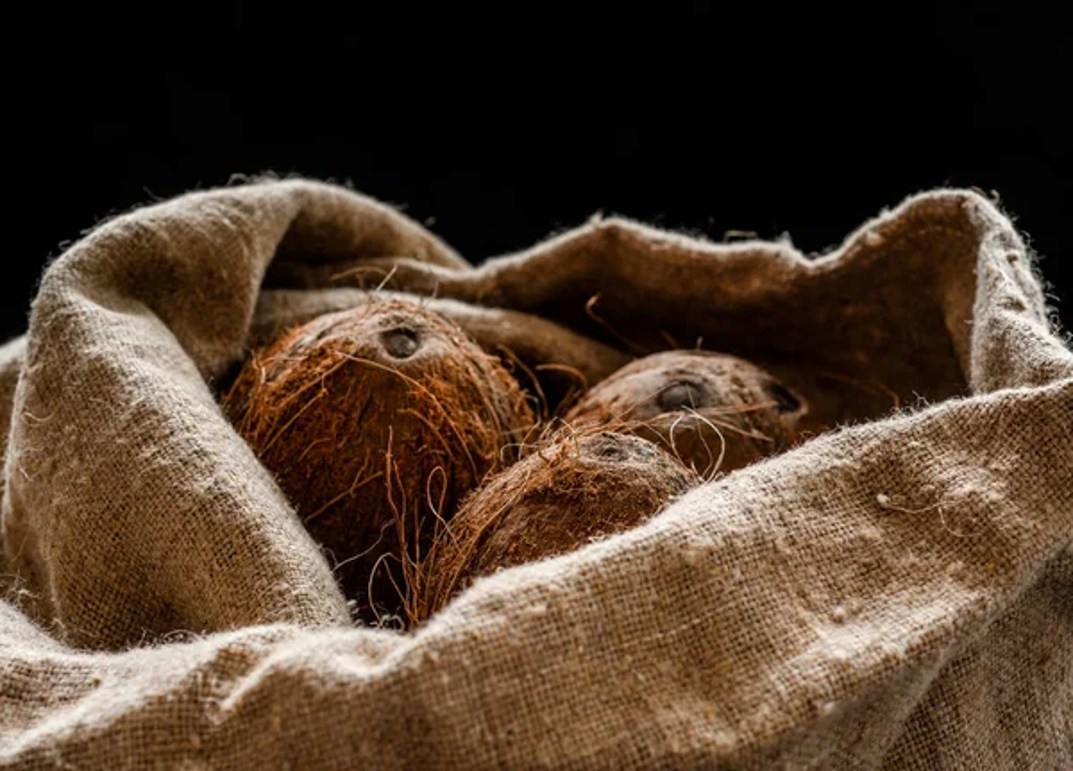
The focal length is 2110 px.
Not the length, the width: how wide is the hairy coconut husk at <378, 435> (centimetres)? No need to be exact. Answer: 12 centimetres.
